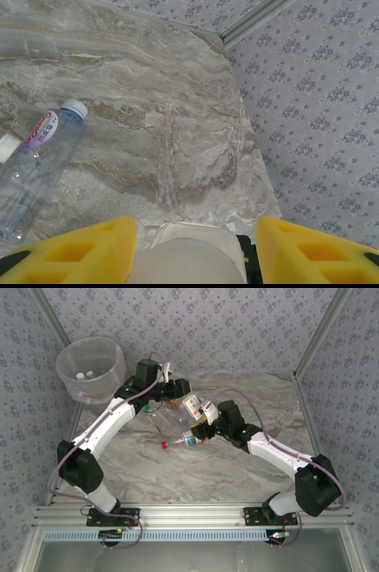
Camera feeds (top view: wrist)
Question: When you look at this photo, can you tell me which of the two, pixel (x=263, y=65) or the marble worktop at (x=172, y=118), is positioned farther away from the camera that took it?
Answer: pixel (x=263, y=65)

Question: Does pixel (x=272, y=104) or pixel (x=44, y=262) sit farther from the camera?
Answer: pixel (x=272, y=104)

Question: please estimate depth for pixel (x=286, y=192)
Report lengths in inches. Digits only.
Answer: 28.7

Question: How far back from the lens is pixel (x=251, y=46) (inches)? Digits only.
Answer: 28.6

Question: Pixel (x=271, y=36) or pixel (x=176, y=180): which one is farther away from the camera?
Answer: pixel (x=271, y=36)

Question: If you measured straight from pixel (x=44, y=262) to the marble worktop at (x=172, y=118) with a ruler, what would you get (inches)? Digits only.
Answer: 17.0

